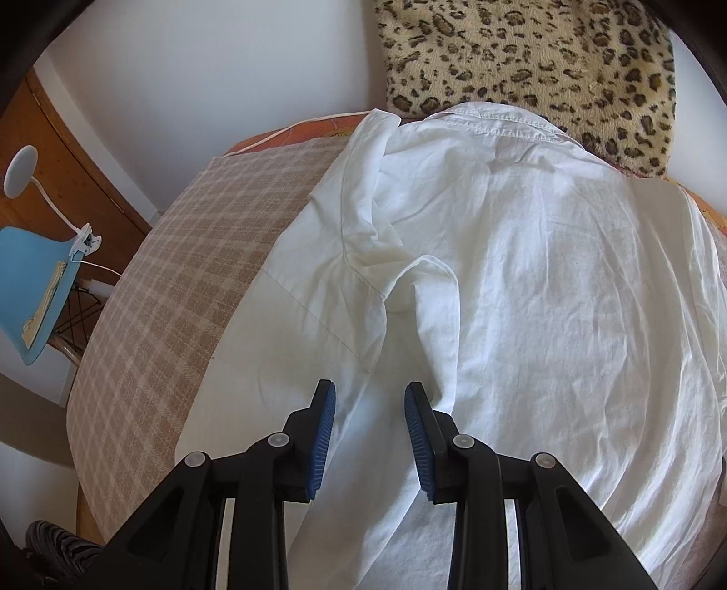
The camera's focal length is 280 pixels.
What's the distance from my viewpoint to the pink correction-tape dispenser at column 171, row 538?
Pink correction-tape dispenser not visible

For point column 213, row 239 and point column 526, row 193, whose distance to the camera is larger?
Point column 213, row 239

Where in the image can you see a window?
Not in frame

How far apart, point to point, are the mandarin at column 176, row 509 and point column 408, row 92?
Not visible

What's the distance to the white cotton collared shirt at column 545, row 294 from the camera position?
132 millimeters

